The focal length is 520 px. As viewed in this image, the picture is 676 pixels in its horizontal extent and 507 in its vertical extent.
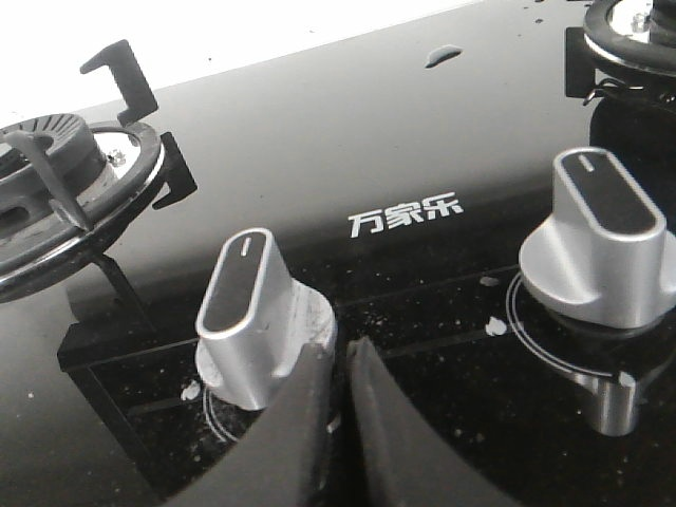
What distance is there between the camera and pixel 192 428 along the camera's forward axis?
16.0 cm

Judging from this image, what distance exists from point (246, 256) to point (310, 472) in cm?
9.5

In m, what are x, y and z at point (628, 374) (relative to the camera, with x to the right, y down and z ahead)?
(0.075, 0.037, 0.137)

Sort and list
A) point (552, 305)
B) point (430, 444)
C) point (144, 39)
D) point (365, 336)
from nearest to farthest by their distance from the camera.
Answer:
point (430, 444)
point (552, 305)
point (365, 336)
point (144, 39)

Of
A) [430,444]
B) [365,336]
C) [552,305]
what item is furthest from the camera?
[365,336]

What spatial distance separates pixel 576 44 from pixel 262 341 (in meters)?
0.275

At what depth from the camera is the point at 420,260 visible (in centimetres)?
19.4

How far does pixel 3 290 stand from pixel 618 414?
262 millimetres

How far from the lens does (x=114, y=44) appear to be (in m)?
0.352

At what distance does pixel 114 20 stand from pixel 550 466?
1.771 ft

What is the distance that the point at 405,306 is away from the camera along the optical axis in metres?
0.177

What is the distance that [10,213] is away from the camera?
0.893 ft

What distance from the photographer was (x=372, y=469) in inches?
2.68

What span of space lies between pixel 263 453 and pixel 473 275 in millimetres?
130

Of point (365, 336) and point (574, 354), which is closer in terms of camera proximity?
point (574, 354)

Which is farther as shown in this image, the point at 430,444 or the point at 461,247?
the point at 461,247

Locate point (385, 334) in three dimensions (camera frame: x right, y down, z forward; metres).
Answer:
(0.015, 0.033, 0.170)

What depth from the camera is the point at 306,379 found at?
86 mm

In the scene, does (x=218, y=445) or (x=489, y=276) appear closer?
(x=218, y=445)

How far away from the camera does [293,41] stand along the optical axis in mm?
532

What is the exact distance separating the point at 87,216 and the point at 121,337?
8.6 cm

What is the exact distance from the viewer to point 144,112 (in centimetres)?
37.6

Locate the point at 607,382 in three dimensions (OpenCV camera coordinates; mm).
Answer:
(70, 39, 136)
